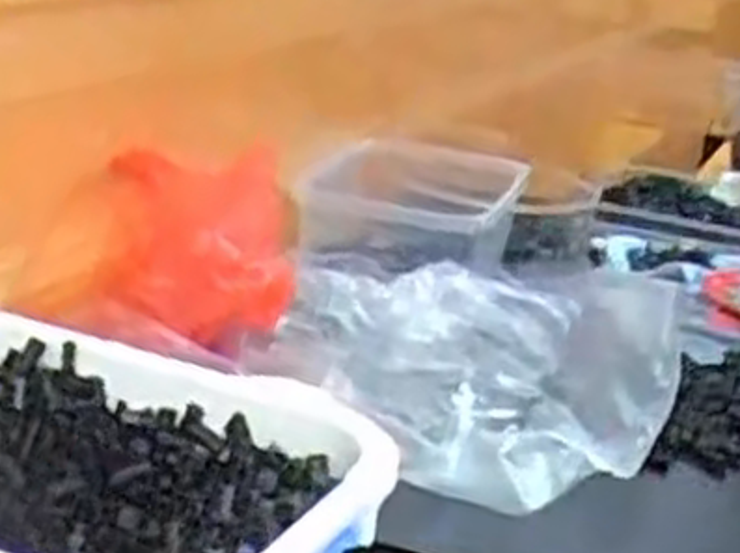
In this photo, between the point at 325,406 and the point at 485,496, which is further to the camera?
the point at 485,496

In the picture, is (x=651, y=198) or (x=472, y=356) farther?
(x=651, y=198)

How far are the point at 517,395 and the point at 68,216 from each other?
0.306 m

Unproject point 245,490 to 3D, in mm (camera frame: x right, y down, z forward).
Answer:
(-50, 86, 537)

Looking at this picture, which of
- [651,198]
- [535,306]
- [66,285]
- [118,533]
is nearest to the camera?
[118,533]

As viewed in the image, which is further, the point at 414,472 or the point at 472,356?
the point at 472,356

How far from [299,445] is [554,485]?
221 mm

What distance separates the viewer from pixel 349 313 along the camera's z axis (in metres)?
0.921

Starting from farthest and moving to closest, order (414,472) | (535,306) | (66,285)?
(535,306), (66,285), (414,472)

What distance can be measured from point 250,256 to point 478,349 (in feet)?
0.548

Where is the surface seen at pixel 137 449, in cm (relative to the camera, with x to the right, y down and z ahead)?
(-10.0, 7.5, 57.0)

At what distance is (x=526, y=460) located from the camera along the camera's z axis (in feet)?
2.413

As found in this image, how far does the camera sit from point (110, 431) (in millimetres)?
578

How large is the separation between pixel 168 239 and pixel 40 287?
0.085m

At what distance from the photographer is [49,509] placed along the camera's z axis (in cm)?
54.4

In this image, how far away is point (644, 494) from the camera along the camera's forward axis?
84.8cm

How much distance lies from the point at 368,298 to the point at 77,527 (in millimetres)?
417

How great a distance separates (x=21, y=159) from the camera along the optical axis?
77.0 cm

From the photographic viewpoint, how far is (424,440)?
2.570 feet

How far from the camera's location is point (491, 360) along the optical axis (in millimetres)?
888

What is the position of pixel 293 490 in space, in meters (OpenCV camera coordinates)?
(-0.030, 0.085, 0.529)

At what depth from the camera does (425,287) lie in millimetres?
909

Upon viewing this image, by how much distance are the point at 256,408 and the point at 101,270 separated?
293mm
